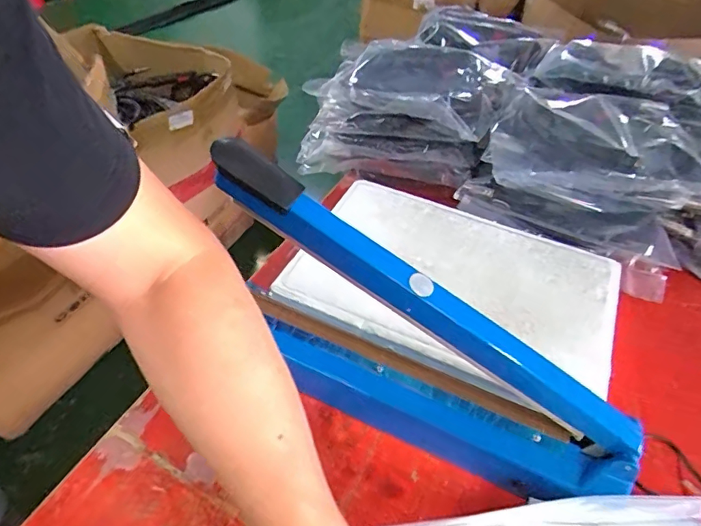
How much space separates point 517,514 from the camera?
449 mm

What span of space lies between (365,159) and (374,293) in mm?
480

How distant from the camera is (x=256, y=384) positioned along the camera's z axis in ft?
1.028

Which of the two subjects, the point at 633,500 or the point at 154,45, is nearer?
the point at 633,500

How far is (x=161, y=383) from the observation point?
1.059 ft

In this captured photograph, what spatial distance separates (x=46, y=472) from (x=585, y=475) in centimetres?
106.5

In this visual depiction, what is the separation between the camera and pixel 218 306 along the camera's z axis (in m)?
0.316

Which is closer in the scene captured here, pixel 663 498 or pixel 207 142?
pixel 663 498

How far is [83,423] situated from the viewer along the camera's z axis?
106.8 centimetres

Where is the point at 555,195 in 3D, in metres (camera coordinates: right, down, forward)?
(0.311, -0.102, 0.737)

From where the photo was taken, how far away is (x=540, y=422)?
1.593 ft

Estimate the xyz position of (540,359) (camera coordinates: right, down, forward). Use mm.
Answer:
(172, 88, 441)

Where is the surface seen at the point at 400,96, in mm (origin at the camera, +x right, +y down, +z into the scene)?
(83, -279, 813)

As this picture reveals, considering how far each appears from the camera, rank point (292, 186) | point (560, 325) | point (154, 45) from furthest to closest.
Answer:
1. point (154, 45)
2. point (560, 325)
3. point (292, 186)

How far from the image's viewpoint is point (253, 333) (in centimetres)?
31.9

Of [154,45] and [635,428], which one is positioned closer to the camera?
[635,428]

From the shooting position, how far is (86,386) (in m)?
1.077

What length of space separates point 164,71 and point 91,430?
1.107 metres

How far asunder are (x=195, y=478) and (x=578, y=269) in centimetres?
56.1

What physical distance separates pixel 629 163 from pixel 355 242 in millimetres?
480

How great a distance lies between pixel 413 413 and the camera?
52.2cm

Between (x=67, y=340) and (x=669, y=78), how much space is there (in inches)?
52.10

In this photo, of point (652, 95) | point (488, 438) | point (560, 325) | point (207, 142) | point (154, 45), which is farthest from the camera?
point (154, 45)
